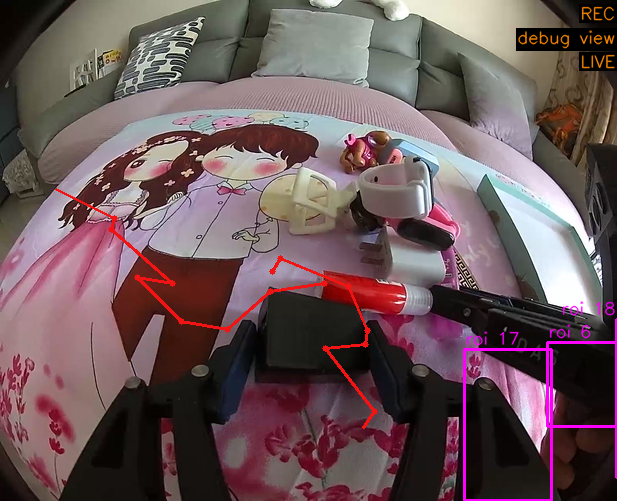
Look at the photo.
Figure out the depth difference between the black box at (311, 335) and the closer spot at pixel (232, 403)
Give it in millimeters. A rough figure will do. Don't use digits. Thirty-one millimetres.
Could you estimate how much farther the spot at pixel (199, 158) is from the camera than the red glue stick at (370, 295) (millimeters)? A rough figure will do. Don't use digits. Ninety-seven millimetres.
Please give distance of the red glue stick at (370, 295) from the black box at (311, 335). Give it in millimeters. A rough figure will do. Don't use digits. Forty-four millimetres.
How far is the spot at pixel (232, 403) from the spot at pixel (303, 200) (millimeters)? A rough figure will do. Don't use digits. One hundred thirty millimetres.
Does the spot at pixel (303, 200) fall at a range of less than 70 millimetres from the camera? No.
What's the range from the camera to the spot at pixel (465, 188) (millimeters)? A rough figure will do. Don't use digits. Two hundred sixty-one millimetres.
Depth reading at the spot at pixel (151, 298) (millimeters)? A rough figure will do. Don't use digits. One hundred twenty-seven millimetres.
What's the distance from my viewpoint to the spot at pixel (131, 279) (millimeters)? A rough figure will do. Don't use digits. One hundred thirty-one millimetres.
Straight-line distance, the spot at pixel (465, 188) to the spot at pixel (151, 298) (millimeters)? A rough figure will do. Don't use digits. Three hundred sixty-seven millimetres.
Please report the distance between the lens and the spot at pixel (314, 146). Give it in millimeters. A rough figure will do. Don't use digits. Two hundred sixty-one millimetres.
